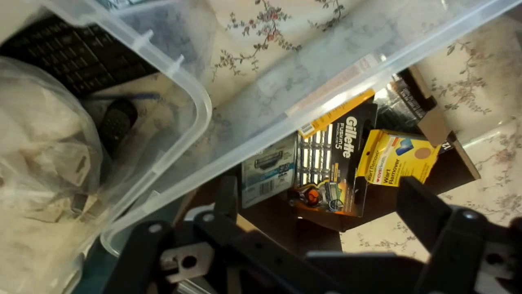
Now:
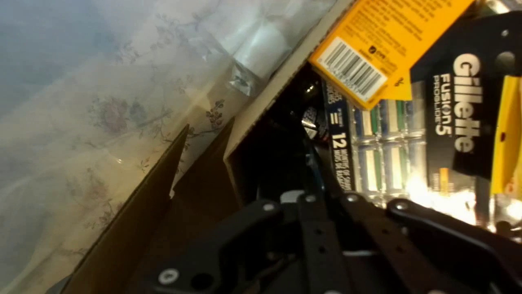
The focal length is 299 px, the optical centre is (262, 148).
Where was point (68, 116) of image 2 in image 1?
[163, 90]
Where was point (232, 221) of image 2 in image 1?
on the gripper
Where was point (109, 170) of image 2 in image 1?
[179, 121]
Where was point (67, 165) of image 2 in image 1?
[157, 114]
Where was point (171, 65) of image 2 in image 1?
[224, 76]
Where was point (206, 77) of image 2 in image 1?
[242, 85]
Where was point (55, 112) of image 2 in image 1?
[156, 86]
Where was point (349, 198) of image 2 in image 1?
on the gripper
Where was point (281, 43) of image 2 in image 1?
[283, 84]
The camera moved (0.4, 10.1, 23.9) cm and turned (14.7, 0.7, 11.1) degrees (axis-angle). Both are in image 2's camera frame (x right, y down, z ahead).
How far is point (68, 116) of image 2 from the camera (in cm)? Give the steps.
Same point in image 1: (163, 90)
Lens distortion: small
With the camera's turn undone = (163, 90) rotated by (-14.7, -0.7, -11.1) degrees = (158, 187)
Parallax in x = 158 − 68 = 90 px
Pixels from centre = 158 − 262 = -104 px
Depth = (focal length × move right − pixels from centre × move ahead) ÷ parallax = (299 × 0.4 − (-104) × 23.9) ÷ 90 = (119.6 − (-2485.6)) ÷ 90 = 2605.2 ÷ 90 = 28.9 cm
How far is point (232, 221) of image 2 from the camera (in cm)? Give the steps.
Same point in image 1: it moves with the camera, so can't triangulate
Estimated depth ≈ 11.1 cm
